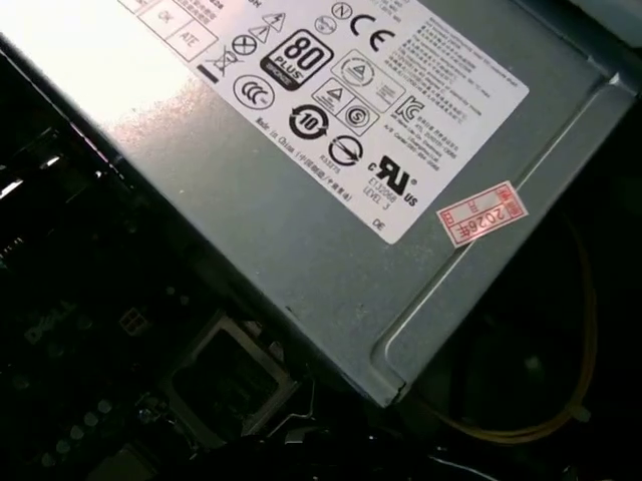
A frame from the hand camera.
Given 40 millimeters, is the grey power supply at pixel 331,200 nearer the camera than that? No.
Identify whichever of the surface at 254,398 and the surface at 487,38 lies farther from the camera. The surface at 254,398.
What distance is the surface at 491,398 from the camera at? Around 209 millimeters.
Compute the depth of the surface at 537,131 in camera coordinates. Around 73 millimeters.
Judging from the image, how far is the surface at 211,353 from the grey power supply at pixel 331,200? Around 150 millimeters.
